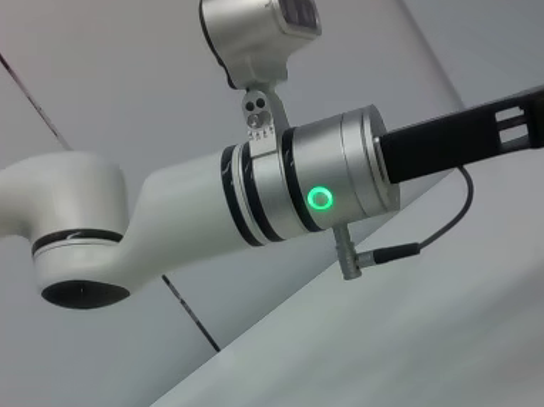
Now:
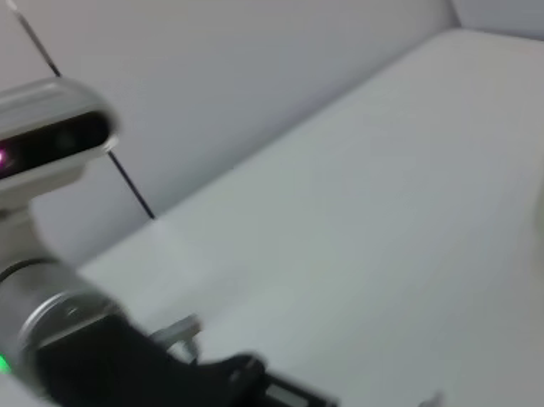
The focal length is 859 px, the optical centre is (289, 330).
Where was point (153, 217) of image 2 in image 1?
[218, 349]
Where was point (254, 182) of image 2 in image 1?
[309, 302]
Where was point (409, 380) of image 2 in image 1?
out of view
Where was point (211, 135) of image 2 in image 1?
[266, 270]
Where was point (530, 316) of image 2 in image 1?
out of view
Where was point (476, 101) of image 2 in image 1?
[508, 195]
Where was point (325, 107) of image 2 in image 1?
[368, 233]
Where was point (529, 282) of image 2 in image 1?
out of view
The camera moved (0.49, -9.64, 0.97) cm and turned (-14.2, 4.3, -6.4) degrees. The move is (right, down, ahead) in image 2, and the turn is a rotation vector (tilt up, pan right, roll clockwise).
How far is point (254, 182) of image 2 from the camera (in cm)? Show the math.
In image 1: (309, 302)
Lens distortion: small
With the camera's turn undone = (309, 302) rotated by (14.2, -4.3, 6.4) degrees = (259, 82)
Shift in y = 82 - 182 = -100 px
Pixels from centre = 82 - 330 = -248 px
Depth = (focal length × move down - pixels from centre × move ahead) / shift = (859 × (-9.64) - (-248) × 0.97) / (-100) = (-8280.76 - (-240.56)) / (-100) = -8040.2 / (-100) = 80.4 cm
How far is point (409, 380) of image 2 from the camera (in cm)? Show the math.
In image 1: out of view, so can't triangulate
Depth by eye ≈ 48.2 cm
